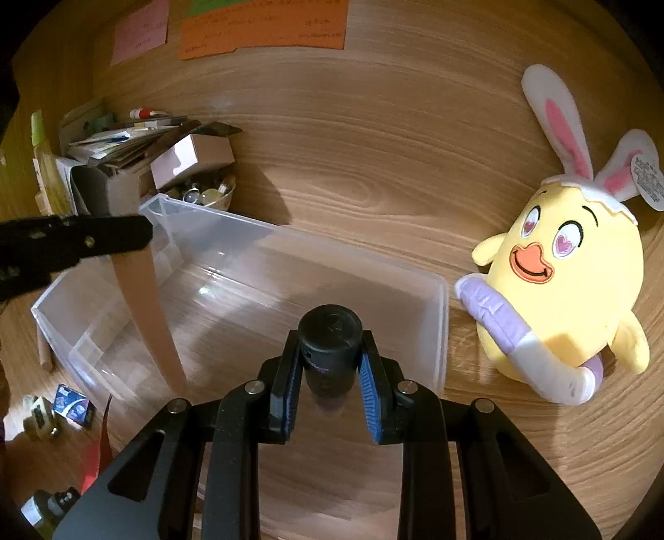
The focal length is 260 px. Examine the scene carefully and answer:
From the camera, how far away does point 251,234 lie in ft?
0.605

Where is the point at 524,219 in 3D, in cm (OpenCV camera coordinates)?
(16.6, -4.7, 16.5)

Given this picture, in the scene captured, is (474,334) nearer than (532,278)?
No

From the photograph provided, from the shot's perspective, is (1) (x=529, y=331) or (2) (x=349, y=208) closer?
(1) (x=529, y=331)

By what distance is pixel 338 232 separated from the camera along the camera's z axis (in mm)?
305

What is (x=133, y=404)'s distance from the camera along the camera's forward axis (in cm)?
13.4

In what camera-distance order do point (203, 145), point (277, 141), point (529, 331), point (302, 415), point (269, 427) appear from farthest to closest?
point (277, 141) → point (203, 145) → point (302, 415) → point (529, 331) → point (269, 427)

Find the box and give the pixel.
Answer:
(440, 316)

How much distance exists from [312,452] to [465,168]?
0.274 metres

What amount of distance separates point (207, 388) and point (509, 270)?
24.3 centimetres

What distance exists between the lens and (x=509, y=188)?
8.03 inches

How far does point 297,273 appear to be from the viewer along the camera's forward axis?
0.644ft

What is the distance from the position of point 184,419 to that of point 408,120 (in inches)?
10.40

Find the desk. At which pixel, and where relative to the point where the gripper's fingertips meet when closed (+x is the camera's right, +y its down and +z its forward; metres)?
(374, 137), offset (0.044, -0.171, 0.093)

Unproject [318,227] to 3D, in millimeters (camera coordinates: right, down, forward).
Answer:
(-11, -58, 307)

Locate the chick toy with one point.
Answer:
(573,291)

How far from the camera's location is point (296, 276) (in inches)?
7.82

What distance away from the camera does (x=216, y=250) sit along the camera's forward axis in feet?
0.696

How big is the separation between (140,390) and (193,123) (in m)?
0.268

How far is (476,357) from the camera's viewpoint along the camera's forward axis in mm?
199
